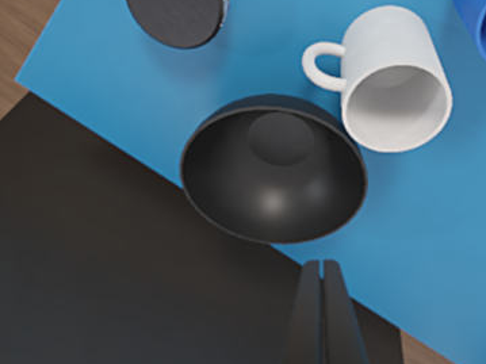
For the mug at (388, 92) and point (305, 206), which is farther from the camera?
Point (305, 206), I'd say.

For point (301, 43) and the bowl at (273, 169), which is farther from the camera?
The bowl at (273, 169), I'd say.

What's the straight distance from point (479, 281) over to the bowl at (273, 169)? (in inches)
About 15.6 inches, straight-line.

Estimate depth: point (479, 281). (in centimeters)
Roughly 61.8 centimeters from the viewpoint.

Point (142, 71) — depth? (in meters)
Maybe 0.459 meters.

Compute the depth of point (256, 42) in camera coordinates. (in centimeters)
I'd say 41.2 centimeters.

